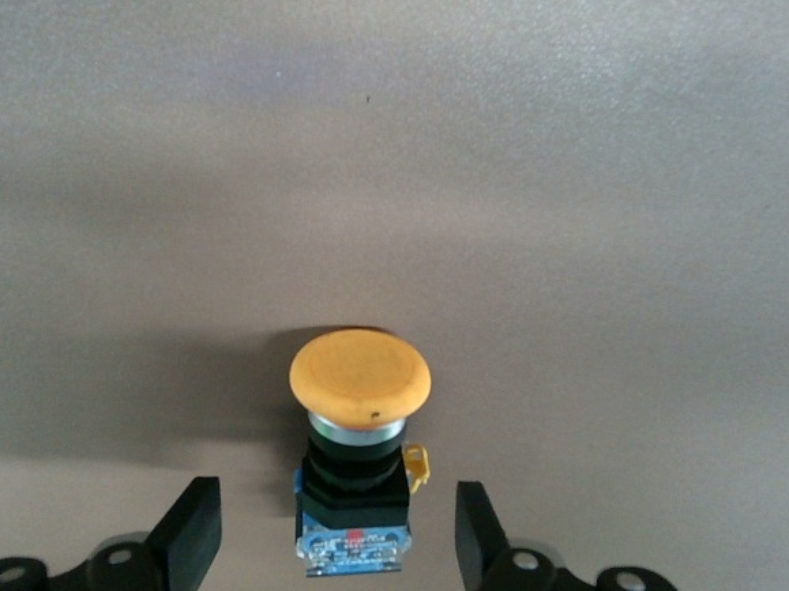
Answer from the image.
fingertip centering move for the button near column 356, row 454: right: 0.6 cm / up: 2.9 cm
